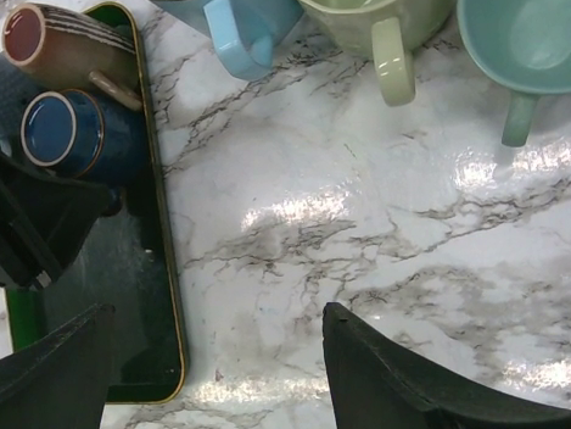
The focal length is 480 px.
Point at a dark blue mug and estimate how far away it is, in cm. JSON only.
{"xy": [78, 134], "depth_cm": 31.4}
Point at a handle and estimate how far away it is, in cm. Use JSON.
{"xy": [392, 59], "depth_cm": 22.9}
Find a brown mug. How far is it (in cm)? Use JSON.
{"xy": [70, 51], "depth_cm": 32.6}
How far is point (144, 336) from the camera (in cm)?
39.3
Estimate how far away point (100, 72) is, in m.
0.347
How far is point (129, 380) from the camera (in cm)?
40.1
